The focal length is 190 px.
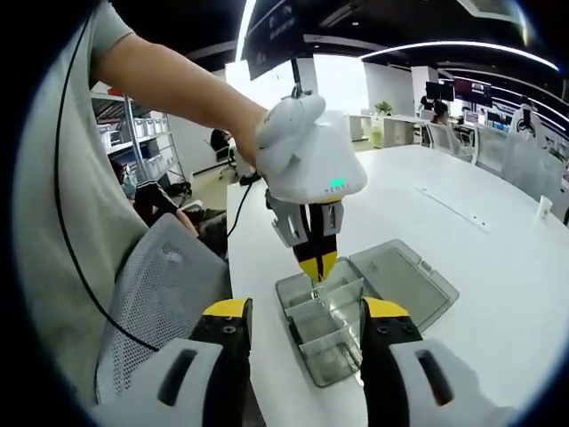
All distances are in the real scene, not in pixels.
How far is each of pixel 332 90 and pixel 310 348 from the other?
5.19m

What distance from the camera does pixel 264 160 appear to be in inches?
4.32

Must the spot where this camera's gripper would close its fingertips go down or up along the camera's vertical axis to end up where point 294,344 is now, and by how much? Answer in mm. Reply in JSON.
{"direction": "down", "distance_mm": 118}

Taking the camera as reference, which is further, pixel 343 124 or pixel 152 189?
pixel 152 189

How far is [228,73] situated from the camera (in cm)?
314.0

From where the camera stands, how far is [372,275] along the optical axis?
26.5 centimetres

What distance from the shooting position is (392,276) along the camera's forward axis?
0.849 ft

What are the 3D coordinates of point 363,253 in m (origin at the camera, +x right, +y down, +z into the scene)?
(0.107, 0.061, 0.294)

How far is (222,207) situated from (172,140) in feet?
5.83

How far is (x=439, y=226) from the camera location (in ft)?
1.17

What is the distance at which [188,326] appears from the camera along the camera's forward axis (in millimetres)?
204

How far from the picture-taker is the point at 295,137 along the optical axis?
0.10 m

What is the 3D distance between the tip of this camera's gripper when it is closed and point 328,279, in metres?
0.18

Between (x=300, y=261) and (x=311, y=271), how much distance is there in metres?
0.02

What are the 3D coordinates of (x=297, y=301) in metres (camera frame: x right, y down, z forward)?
(-0.001, 0.132, 0.275)

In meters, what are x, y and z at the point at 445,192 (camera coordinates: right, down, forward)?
(0.483, -0.080, 0.474)

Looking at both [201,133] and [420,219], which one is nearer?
[420,219]

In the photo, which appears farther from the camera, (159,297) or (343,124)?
(159,297)

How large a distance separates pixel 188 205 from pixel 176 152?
2.49 meters

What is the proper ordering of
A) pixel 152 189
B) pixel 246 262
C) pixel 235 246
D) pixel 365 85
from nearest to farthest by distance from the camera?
1. pixel 246 262
2. pixel 235 246
3. pixel 152 189
4. pixel 365 85

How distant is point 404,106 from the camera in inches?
172.09

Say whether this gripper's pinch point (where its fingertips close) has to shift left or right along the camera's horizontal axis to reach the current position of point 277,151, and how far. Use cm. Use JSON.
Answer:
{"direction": "left", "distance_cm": 2.3}

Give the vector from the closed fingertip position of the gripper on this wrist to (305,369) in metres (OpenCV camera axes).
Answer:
(-0.002, 0.137, 0.052)

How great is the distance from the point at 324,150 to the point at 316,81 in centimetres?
504.5

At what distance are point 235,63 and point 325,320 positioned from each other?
4833 millimetres

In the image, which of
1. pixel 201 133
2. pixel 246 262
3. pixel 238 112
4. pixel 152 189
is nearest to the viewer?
pixel 238 112

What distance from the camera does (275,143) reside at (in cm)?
10.3
